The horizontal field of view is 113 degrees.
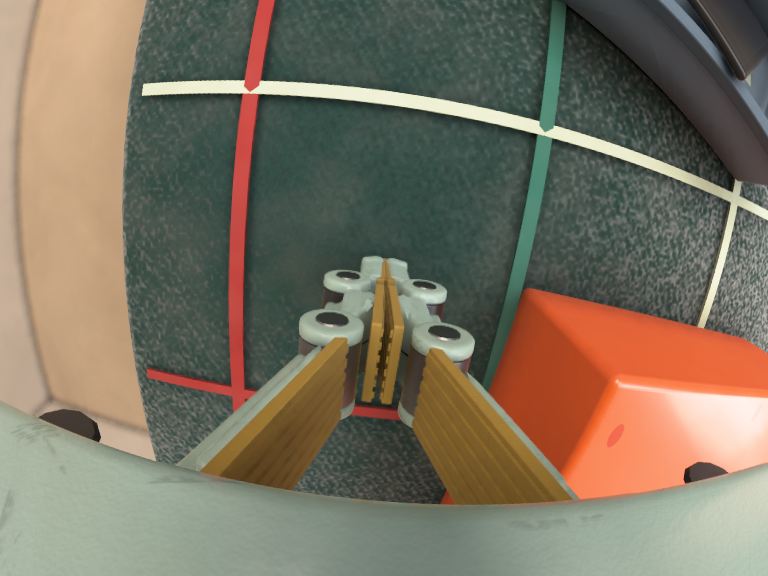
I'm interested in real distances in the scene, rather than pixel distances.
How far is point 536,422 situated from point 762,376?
0.567 ft

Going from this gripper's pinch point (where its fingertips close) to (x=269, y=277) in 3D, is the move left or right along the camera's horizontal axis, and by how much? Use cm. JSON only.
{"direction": "left", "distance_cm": 7.3}

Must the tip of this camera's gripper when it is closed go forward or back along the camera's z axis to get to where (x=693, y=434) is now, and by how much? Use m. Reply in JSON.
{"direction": "back", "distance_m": 0.054}

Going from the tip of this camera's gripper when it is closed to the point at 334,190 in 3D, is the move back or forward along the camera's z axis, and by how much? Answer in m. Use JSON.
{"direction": "forward", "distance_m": 0.026}

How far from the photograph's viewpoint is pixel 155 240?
234 millimetres

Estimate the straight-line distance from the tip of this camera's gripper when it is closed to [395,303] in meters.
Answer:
0.052

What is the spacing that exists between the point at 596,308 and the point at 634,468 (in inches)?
4.40

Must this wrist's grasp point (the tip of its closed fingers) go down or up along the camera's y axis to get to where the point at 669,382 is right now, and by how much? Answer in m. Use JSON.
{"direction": "down", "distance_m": 0.037}

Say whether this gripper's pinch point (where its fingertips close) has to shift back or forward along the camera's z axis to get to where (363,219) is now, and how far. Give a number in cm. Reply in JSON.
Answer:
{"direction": "forward", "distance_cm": 3.2}

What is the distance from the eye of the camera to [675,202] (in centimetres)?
22.7

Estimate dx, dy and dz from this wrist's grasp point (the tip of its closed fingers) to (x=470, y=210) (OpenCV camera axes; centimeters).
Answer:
(5.4, -5.3, 3.1)

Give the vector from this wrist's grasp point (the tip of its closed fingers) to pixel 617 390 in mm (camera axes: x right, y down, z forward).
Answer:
(96, 37, -66)

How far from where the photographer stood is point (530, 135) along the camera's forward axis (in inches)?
8.48

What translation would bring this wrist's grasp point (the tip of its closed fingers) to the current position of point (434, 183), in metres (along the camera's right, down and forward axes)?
(0.032, -0.068, 0.025)

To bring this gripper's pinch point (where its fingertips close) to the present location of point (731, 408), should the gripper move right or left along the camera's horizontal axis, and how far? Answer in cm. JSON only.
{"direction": "right", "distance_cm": 18.9}

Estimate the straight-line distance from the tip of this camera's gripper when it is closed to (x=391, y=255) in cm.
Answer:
4.7

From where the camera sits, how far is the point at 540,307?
215 mm

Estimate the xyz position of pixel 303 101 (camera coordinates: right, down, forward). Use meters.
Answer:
(-0.048, -0.111, 0.209)

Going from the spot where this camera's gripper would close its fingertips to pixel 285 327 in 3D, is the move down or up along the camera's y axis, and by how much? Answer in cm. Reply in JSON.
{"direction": "down", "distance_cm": 2.2}

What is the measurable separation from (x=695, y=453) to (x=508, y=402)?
123 mm
